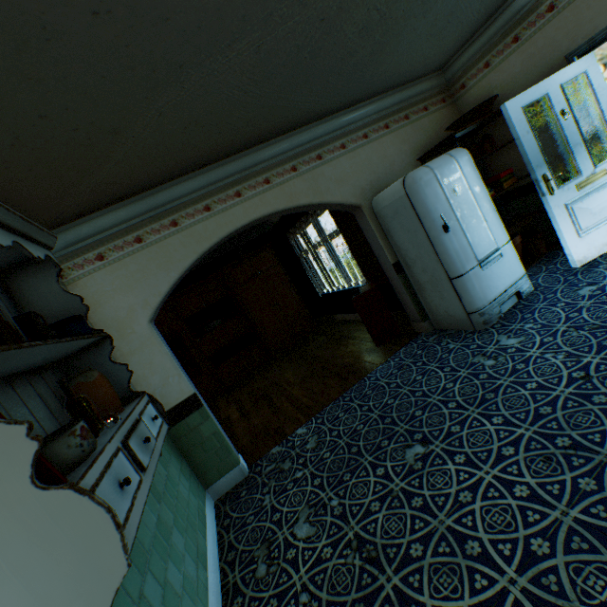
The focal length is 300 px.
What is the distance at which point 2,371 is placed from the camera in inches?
47.3

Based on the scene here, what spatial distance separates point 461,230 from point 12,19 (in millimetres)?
3817

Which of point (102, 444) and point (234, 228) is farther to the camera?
point (234, 228)

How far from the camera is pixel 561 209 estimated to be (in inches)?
141

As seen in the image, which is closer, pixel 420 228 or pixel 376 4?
pixel 376 4

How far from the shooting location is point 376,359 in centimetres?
445

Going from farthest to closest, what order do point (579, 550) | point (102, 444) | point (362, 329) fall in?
1. point (362, 329)
2. point (579, 550)
3. point (102, 444)

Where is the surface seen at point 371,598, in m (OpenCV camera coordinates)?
(0.37, 1.61, 1.66)

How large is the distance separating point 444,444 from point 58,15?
11.0 feet

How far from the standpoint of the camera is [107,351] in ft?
6.45

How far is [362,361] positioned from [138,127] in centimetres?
388

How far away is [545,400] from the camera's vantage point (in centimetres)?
224

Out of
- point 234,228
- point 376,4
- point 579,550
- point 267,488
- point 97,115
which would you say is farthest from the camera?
point 234,228

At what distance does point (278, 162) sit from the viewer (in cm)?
377

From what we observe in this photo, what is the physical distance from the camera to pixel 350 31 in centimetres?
250

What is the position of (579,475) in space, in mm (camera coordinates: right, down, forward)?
(1520, 949, 1674)

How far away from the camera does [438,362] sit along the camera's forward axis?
348 cm

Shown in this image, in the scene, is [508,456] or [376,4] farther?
[376,4]

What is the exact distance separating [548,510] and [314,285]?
6542mm

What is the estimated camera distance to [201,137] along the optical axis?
109 inches

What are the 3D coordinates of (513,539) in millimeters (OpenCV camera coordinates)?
(1084, 1216, 1565)

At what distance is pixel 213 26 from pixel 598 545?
331 centimetres

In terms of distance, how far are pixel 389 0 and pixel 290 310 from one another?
19.5ft
